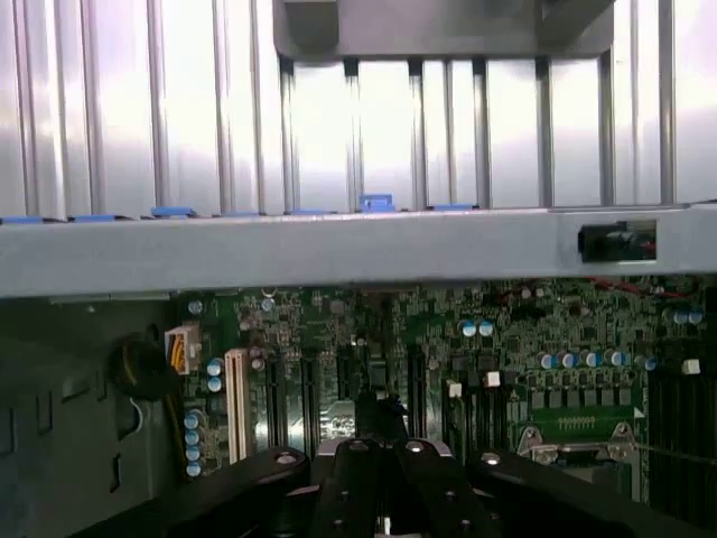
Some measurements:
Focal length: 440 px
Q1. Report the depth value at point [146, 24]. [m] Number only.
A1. 0.264

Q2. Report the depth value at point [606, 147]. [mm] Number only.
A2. 277

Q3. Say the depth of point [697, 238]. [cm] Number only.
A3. 10.6

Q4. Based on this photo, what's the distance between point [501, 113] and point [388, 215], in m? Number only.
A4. 0.208

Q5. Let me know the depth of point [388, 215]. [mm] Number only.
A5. 104

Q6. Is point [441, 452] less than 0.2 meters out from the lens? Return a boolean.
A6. true

